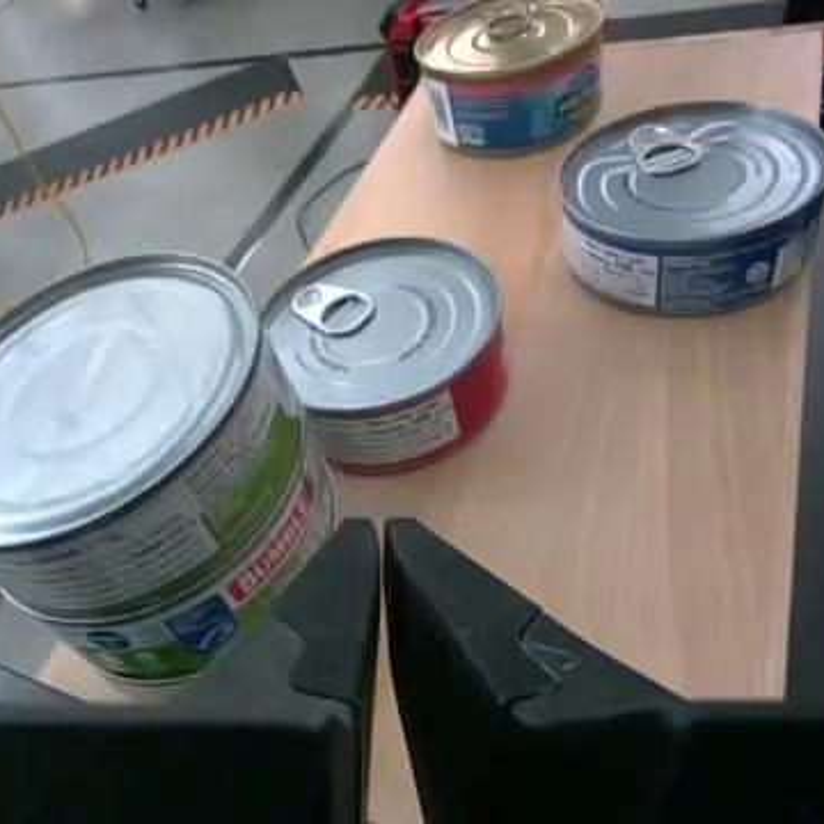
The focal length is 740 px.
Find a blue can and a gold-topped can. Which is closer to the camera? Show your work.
Blue can: pixel (696, 207), depth ≈ 23.8 cm
Gold-topped can: pixel (506, 69), depth ≈ 31.3 cm
Compare the depths: 23.8 < 31.3
Answer: blue can
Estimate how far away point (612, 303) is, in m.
0.263
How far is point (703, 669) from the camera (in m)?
0.176
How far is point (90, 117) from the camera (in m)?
3.143
